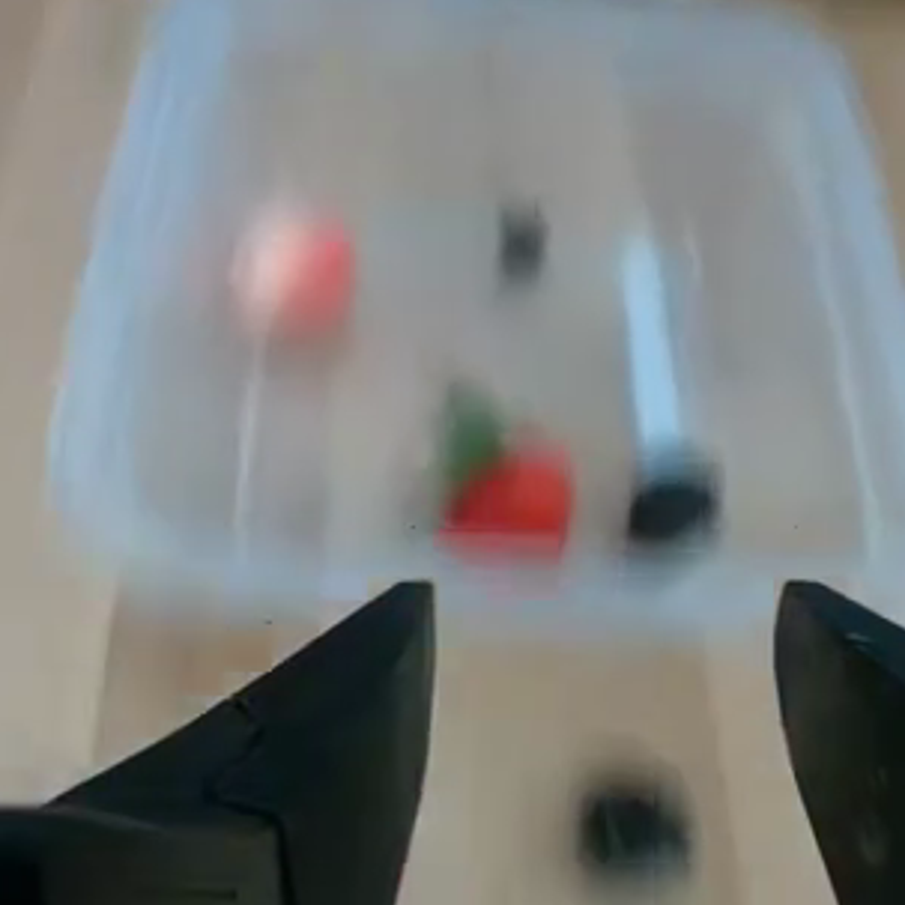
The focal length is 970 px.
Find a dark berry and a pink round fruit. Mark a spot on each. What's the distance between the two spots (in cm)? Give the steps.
Dark berry: at (622, 822), depth ~ 21.2 cm
Pink round fruit: at (291, 273), depth ~ 23.8 cm
Offset across the image ~ 14.8 cm
Depth offset = 23.8 - 21.2 = 2.6 cm
Total distance = sqrt(offset across the image**2 + depth offset**2) = sqrt(14.8**2 + 2.6**2) = 15.0 cm
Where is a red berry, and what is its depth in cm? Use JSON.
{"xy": [512, 491], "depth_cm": 22.0}
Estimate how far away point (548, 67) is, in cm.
26.1
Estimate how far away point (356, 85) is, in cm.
26.2
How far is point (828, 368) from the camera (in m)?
0.291
